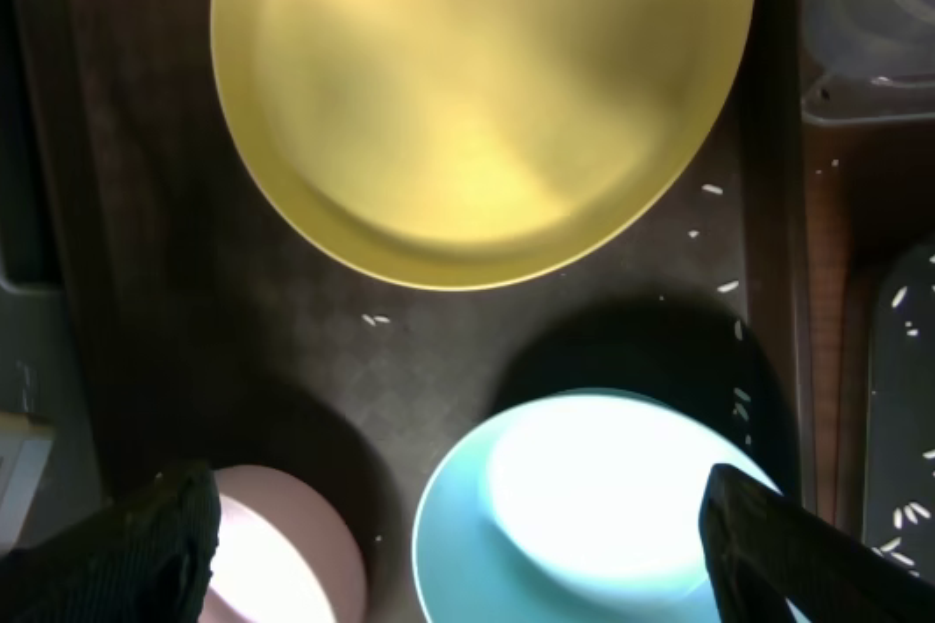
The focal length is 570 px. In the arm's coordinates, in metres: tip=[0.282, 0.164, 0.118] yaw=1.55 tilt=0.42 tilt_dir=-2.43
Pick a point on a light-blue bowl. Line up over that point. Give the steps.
Light-blue bowl: pixel (486, 581)
Spot straight below the gripper: (550, 361)
Offset right in the picture: about -0.018 m
Offset up in the picture: about -0.082 m
Picture right, in the arm's axes = (cos(yaw), sin(yaw)) = (cos(1.55), sin(1.55)) = (0.021, 1.000)
Picture up, in the arm's axes = (-sin(yaw), cos(yaw)) = (-1.000, 0.021)
Move = offset right * picture right + offset up * picture up = -0.018 * (0.021, 1.000) + (-0.082) * (-1.000, 0.021) = (0.082, -0.020) m
New position = tip + move = (0.282, 0.164) + (0.082, -0.020) = (0.364, 0.144) m
Length of the move = sqrt(0.082^2 + (-0.020)^2) = 0.084 m
Lined up to begin with (within 0.02 m)? 0.084 >= 0.02, so no
